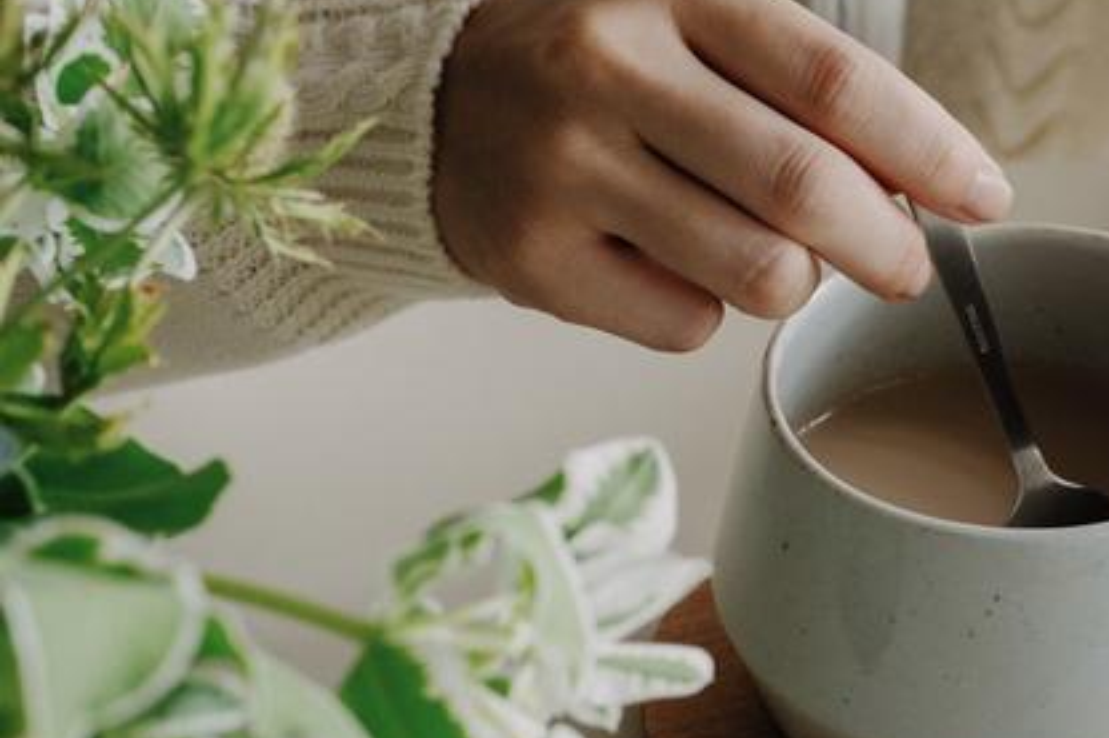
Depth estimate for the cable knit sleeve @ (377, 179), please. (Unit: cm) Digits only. 69.7
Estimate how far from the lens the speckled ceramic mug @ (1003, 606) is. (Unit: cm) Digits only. 56.8
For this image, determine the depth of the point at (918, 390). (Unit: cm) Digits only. 66.4
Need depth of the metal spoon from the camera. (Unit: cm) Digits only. 65.3
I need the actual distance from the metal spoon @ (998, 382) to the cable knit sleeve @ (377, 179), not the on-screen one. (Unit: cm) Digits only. 14.1
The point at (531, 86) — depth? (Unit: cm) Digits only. 65.8
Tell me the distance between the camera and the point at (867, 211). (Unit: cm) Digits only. 62.3
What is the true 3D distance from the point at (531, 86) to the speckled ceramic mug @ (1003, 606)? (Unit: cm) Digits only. 16.0
